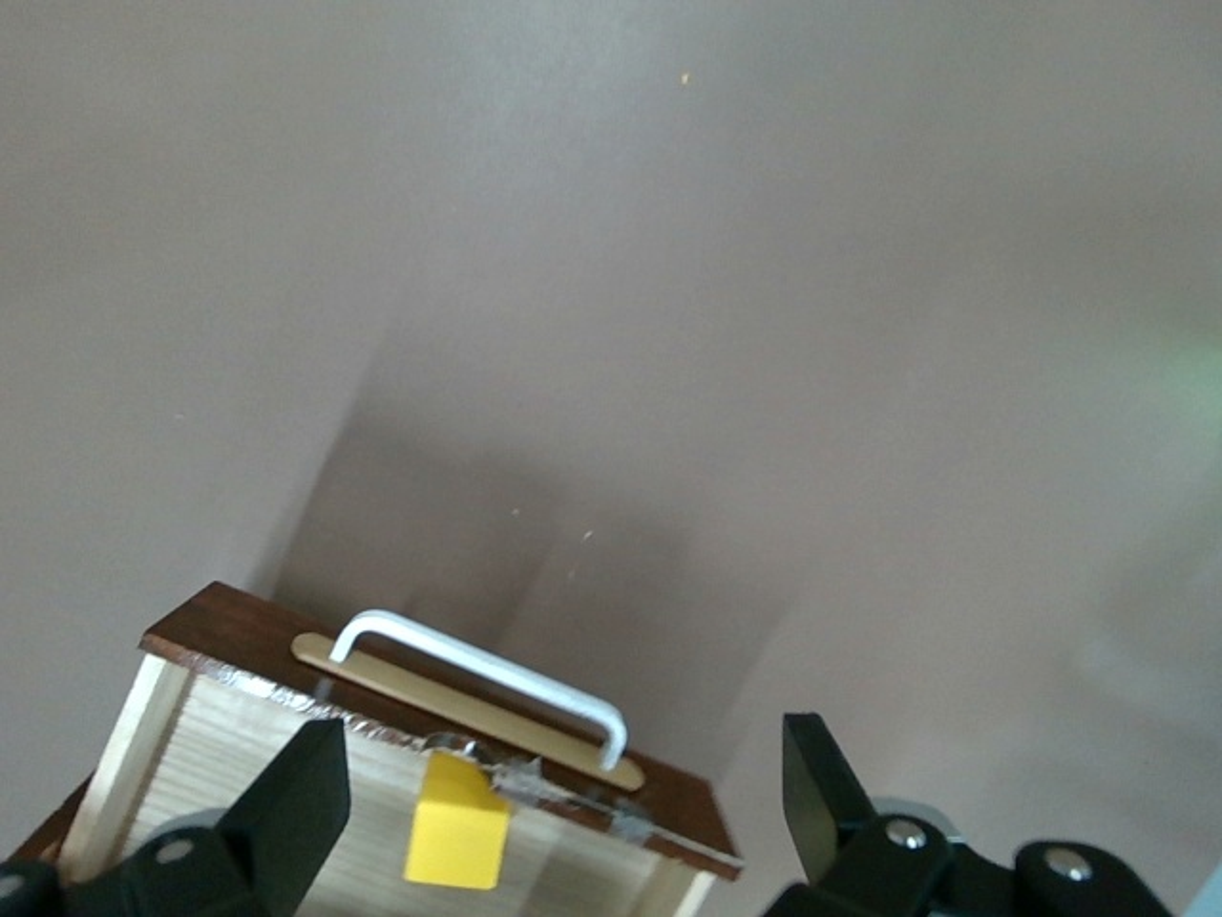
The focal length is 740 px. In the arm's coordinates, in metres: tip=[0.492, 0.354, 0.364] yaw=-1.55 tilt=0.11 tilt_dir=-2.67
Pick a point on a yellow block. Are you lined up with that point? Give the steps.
Yellow block: pixel (461, 830)
Where the gripper would land: (569, 435)
Offset right in the image ≈ -0.063 m
Offset up in the image ≈ -0.179 m
Image right, in the arm's axes = (cos(yaw), sin(yaw)) = (cos(-1.55), sin(-1.55)) = (0.021, -1.000)
Image up, in the arm's axes = (-sin(yaw), cos(yaw)) = (1.000, 0.021)
Move = offset right · image right + offset up · image up = -0.063 · (0.021, -1.000) + (-0.179) · (1.000, 0.021) = (-0.180, 0.059) m
Goal = tip + move = (0.492, 0.354) + (-0.180, 0.059) = (0.312, 0.413) m
Distance to move = √((-0.180)² + 0.059²) = 0.189 m
Lined up (within 0.02 m)? 0.189 ≥ 0.02, so no
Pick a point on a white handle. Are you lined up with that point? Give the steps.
White handle: pixel (392, 625)
Where the gripper would land: (569, 435)
Offset right in the image ≈ -0.095 m
Offset up in the image ≈ -0.071 m
Image right, in the arm's axes = (cos(yaw), sin(yaw)) = (cos(-1.55), sin(-1.55)) = (0.021, -1.000)
Image up, in the arm's axes = (-sin(yaw), cos(yaw)) = (1.000, 0.021)
Move = offset right · image right + offset up · image up = -0.095 · (0.021, -1.000) + (-0.071) · (1.000, 0.021) = (-0.073, 0.094) m
Goal = tip + move = (0.492, 0.354) + (-0.073, 0.094) = (0.419, 0.448) m
Distance to move = √((-0.073)² + 0.094²) = 0.119 m
Lined up (within 0.02 m)? 0.119 ≥ 0.02, so no
